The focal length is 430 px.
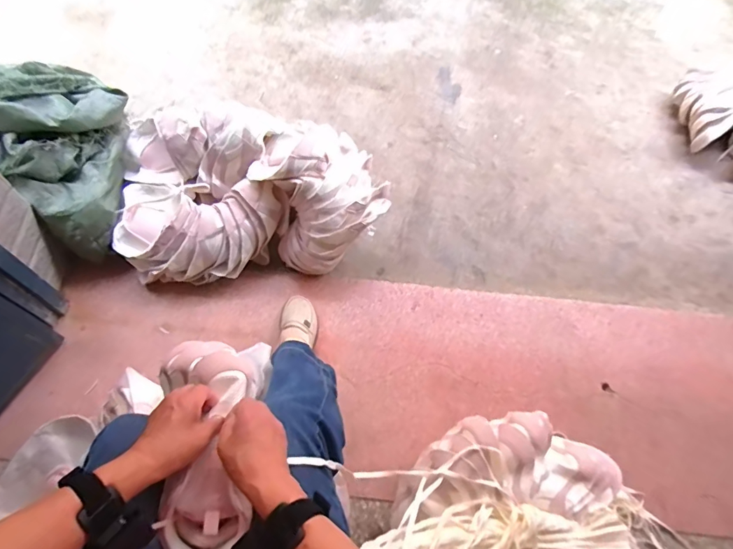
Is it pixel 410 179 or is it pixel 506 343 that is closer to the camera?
pixel 506 343

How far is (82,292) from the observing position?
3.173ft

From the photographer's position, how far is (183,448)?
42.1 cm

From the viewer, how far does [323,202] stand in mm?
947

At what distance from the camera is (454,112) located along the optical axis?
154.8 cm

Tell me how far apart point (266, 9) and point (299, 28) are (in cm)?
20.5

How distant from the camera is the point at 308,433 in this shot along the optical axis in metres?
0.54

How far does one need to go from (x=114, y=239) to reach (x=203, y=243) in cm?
21.5

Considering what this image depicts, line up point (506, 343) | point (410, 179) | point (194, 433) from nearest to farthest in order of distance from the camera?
point (194, 433) → point (506, 343) → point (410, 179)

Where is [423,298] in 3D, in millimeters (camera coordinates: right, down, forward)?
(139, 61, 1111)

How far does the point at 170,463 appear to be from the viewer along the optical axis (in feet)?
1.33

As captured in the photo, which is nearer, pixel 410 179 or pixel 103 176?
pixel 103 176

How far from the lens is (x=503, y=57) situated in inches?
69.41

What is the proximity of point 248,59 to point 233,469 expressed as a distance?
1.59 m

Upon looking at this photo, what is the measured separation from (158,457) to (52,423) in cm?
27.1

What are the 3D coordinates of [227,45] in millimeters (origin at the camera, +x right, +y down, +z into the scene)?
(-547, -897, 1617)

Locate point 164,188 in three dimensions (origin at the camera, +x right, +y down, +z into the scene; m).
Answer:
(-0.486, -0.206, 0.977)

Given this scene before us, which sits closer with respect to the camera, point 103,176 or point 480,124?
point 103,176

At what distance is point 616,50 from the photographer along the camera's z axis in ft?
6.16

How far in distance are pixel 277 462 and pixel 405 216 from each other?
3.086 ft

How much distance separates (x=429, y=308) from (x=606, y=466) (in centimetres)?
46.8

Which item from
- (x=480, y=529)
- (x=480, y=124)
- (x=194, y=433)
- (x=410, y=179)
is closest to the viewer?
(x=194, y=433)

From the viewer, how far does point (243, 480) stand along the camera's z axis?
0.40 meters
